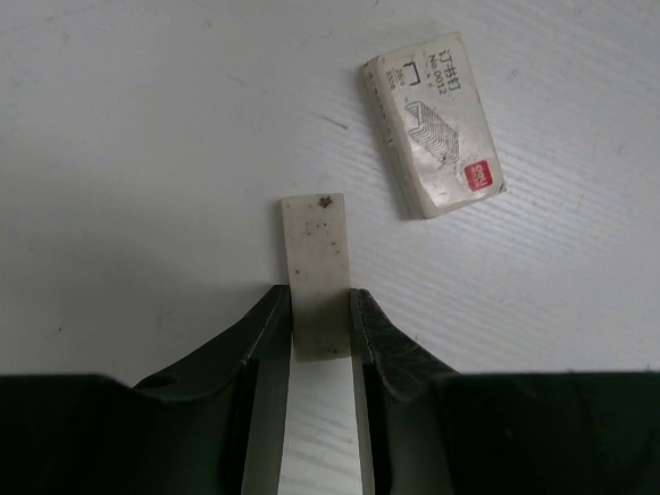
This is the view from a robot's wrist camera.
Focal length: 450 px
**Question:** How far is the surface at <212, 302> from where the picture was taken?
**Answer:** 15.4cm

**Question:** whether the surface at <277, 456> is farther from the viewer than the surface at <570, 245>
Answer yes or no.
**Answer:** no

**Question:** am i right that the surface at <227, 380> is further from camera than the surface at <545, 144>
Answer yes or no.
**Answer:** no

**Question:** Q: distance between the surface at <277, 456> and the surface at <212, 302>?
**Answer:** 5.9cm

